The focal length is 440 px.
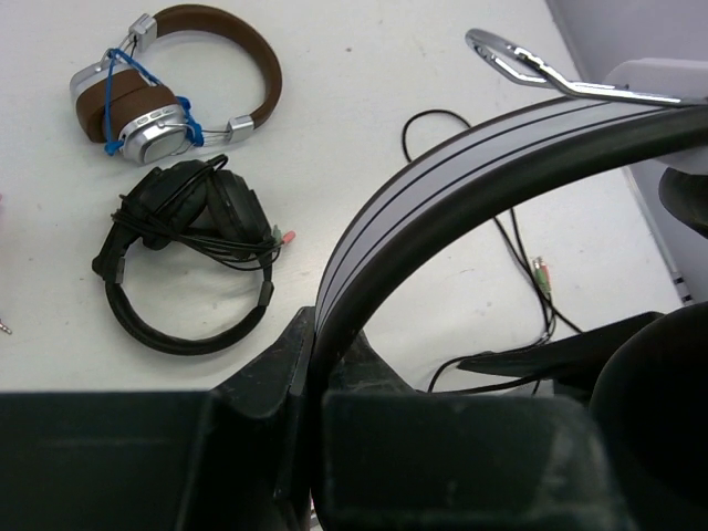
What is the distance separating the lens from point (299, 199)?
1.642ft

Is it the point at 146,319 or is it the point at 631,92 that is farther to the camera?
the point at 146,319

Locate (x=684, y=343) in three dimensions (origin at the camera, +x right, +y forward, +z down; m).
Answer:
(0.120, 0.153, 0.026)

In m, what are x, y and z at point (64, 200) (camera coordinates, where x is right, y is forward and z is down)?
(-0.277, 0.424, -0.068)

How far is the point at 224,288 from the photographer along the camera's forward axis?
452 mm

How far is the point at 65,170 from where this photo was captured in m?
0.430

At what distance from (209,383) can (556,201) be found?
20.59 inches

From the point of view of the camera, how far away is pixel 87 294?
0.412m

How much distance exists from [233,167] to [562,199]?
0.461 m

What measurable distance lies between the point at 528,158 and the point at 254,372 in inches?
2.63

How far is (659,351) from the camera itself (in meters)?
0.157

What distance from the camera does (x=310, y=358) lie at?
0.099 metres

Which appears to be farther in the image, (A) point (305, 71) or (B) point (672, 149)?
(A) point (305, 71)

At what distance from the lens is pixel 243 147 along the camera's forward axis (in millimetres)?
494

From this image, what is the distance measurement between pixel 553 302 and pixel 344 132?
35.5 centimetres

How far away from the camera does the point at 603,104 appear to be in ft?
0.255

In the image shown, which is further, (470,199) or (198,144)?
(198,144)

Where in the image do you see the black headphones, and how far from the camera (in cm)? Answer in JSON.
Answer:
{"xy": [216, 210], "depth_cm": 39.4}
